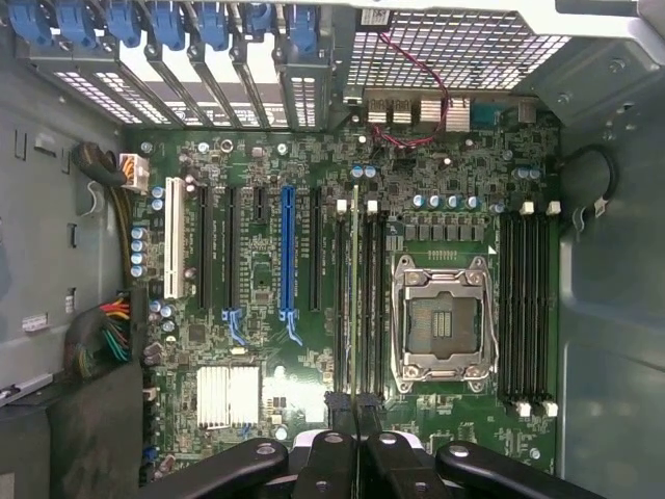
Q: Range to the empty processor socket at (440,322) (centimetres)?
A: 30.5 centimetres.
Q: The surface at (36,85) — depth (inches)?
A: 8.2 inches.
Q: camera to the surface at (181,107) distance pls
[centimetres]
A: 26.0 centimetres.
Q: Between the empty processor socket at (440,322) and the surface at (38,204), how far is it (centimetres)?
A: 26.4 centimetres.
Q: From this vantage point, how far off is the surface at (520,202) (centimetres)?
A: 30.0 centimetres.
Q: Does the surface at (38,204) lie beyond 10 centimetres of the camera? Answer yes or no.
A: Yes.
